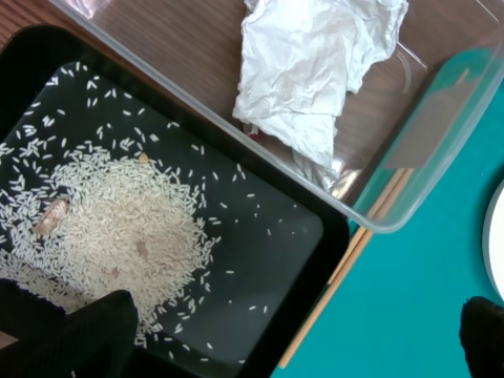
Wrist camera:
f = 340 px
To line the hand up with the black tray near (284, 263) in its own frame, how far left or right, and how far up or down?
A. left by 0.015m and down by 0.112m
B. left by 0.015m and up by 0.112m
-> A.
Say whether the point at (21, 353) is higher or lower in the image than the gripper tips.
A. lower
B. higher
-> A.
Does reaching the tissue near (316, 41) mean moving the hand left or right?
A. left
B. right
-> B.
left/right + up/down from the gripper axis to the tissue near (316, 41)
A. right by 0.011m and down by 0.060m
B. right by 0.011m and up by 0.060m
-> B.
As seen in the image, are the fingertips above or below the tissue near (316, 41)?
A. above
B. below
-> B.
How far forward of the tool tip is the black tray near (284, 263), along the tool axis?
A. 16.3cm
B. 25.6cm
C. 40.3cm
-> A.
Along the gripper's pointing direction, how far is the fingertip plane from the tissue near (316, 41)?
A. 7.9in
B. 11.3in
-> A.
